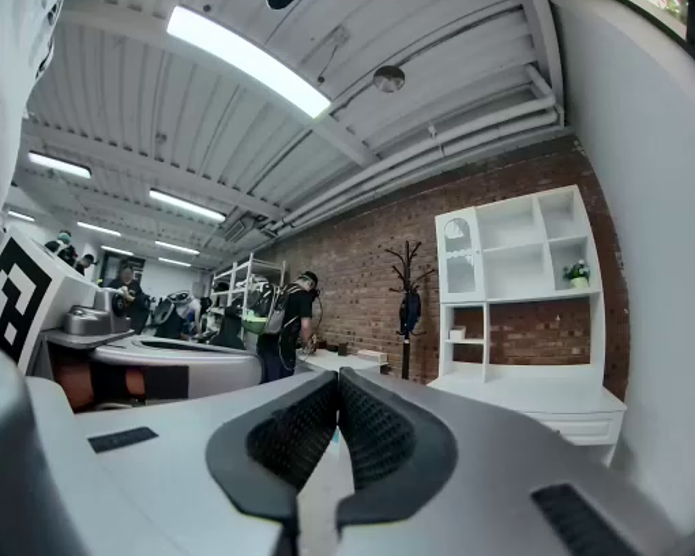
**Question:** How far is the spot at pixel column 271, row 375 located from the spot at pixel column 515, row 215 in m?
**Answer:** 2.46 m.

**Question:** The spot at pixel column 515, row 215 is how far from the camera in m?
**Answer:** 1.29 m.

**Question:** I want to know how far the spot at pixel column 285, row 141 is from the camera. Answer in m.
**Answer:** 2.00 m.

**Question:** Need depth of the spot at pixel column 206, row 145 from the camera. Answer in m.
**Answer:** 1.93 m.

